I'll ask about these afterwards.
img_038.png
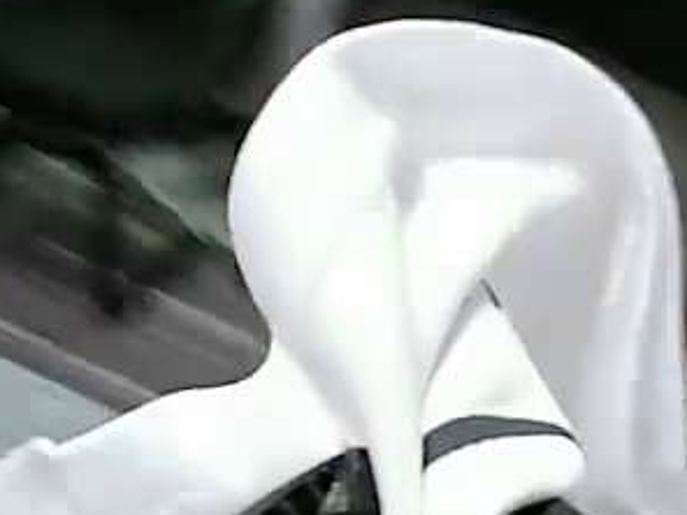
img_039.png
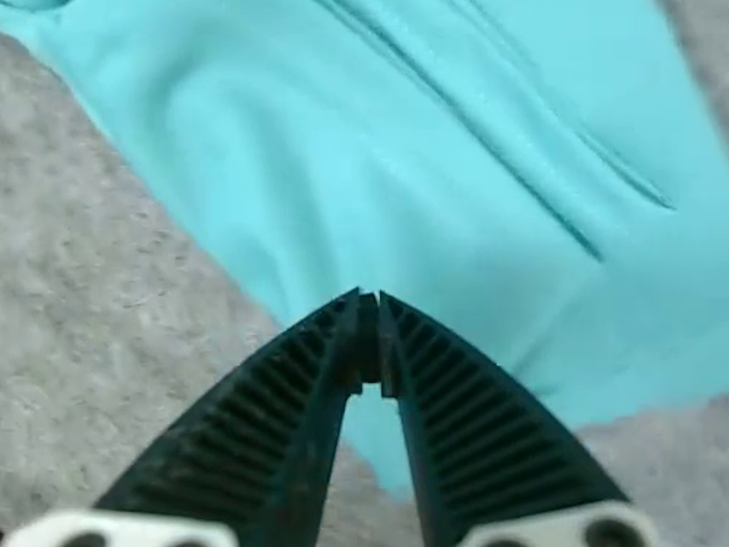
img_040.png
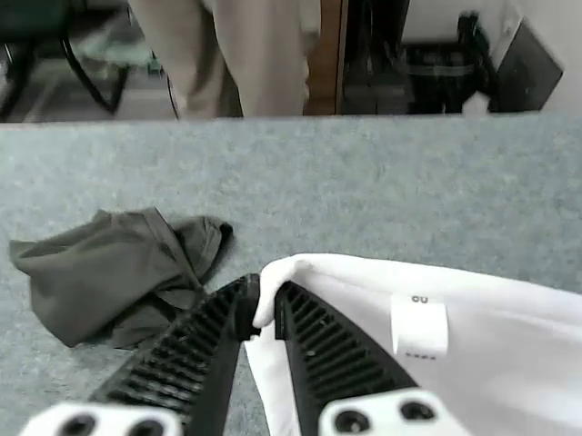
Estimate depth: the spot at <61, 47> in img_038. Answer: Roughly 1.60 m.
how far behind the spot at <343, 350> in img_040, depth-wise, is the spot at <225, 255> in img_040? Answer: 0.33 m, approximately.
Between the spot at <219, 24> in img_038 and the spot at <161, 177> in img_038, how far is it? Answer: My estimate is 0.30 m.
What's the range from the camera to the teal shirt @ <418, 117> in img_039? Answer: About 0.15 m from the camera.
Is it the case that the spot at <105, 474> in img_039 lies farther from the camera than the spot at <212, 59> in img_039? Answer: Yep.
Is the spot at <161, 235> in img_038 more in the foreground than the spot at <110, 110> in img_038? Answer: Nope.
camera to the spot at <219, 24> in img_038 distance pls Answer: 1.79 m, roughly.
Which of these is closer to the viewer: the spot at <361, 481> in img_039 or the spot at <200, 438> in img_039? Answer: Should be the spot at <200, 438> in img_039.
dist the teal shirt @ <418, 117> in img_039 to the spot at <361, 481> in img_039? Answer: Straight line: 0.13 m.
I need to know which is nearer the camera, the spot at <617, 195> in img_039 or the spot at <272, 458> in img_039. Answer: That's the spot at <272, 458> in img_039.
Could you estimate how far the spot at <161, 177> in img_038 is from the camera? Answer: I'd estimate 1.93 m.
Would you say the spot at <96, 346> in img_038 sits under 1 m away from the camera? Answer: Nope.
